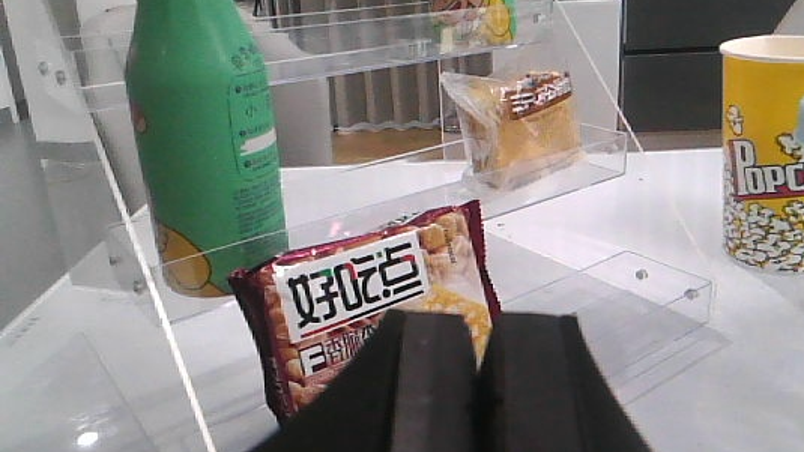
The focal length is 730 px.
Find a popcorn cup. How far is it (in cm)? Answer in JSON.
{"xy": [782, 149], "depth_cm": 56.0}
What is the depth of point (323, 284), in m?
0.355
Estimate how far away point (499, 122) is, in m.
0.475
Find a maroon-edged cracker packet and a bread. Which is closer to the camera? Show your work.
Maroon-edged cracker packet: at (370, 299), depth ≈ 36.9 cm
Bread: at (519, 128), depth ≈ 48.3 cm
Depths: 36.9 < 48.3
Answer: maroon-edged cracker packet
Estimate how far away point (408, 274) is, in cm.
38.3
